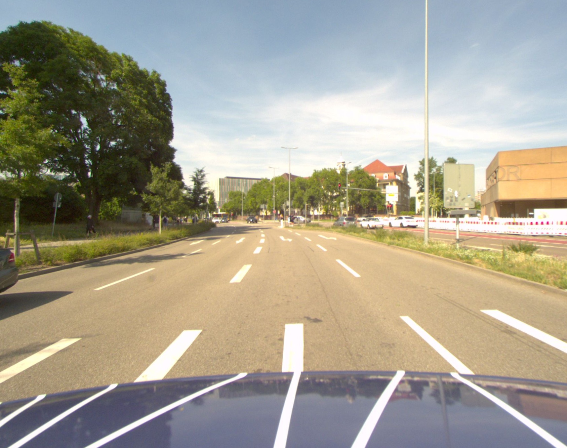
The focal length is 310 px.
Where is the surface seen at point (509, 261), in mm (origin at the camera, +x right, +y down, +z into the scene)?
(6666, 1114, 8727)

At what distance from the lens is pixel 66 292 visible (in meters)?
7.62

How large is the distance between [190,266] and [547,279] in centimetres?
1032

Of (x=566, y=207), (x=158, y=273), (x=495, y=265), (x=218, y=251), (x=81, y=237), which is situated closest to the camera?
(x=495, y=265)

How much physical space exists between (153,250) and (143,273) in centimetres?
806

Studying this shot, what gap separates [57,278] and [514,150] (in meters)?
35.2

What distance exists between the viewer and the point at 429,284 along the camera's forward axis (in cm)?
696

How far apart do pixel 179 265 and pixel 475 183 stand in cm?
1135

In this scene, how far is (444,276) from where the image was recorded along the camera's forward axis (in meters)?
7.71

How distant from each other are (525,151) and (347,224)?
18.1 meters

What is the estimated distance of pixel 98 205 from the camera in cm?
3070

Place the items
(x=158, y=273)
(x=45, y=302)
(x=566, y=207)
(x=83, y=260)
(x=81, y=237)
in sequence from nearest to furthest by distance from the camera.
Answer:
(x=45, y=302) → (x=158, y=273) → (x=83, y=260) → (x=81, y=237) → (x=566, y=207)

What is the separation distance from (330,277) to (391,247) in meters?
6.74

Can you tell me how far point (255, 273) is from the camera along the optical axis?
927cm

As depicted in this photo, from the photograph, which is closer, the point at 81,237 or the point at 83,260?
the point at 83,260

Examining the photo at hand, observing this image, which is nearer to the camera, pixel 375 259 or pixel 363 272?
pixel 363 272

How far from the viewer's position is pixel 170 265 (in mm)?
11481

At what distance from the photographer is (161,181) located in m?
21.2

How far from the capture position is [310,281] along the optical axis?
7.69 meters

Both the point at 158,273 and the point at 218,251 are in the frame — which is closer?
the point at 158,273

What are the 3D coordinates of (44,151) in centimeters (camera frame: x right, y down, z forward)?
(-722, -220, 961)

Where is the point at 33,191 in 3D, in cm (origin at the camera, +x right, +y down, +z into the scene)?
(-756, -99, 965)

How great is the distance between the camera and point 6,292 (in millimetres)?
5933
